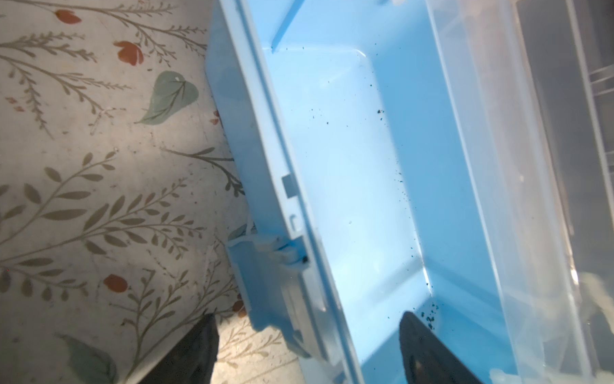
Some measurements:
What's the z-distance of pixel (217, 112) from the camera? 0.136 metres
Along the viewing direction, how far away is pixel (387, 25)? 0.170 metres
Need depth of pixel (431, 217) from the camera. 0.198 metres
